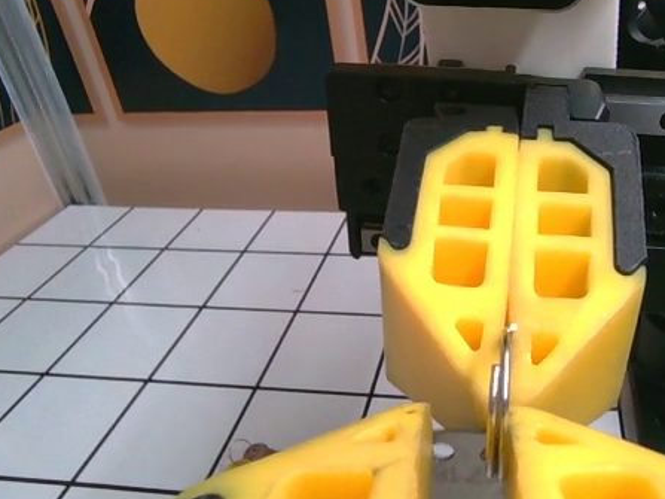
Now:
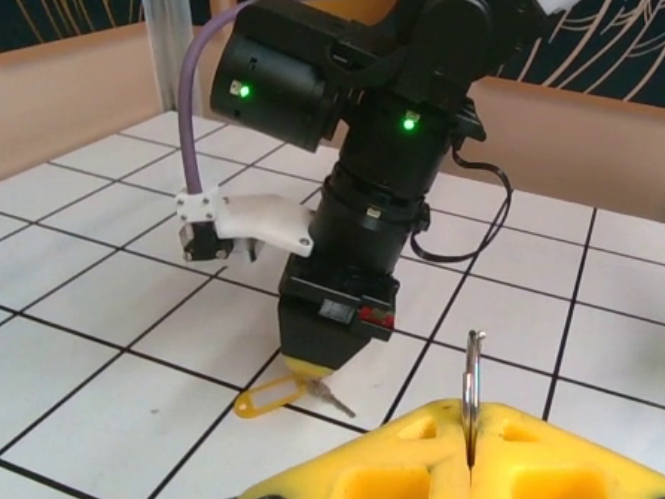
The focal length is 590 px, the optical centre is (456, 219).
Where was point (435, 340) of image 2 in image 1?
[377, 394]
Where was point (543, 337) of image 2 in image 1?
hidden
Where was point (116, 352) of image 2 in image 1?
[65, 489]
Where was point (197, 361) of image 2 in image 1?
[150, 476]
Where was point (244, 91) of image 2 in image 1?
moved
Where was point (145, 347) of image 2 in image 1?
[94, 476]
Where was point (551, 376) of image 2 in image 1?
hidden
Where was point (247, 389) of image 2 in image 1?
hidden
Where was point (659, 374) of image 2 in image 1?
hidden
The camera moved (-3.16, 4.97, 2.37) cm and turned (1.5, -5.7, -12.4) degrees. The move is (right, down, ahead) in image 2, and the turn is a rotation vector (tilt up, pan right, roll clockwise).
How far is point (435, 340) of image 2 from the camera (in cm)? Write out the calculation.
Same point in image 1: (377, 394)
Lens distortion: small
Corrected for the turn = (377, 394) rotated by (-1.5, 5.7, 12.4) degrees = (398, 394)
Shift in y = 394 − 340 = 54 px
Pixels from centre = 394 − 219 = 175 px
Depth = (focal length × move down − pixels from centre × move ahead) / shift = (590 × 4.97 − 175 × 2.37) / 54 = (2932.3 − 414.75) / 54 = 2517.55 / 54 = 46.6 cm
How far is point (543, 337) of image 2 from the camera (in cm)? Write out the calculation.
Same point in image 1: hidden, so can't triangulate
Depth by eye ≈ 47.9 cm
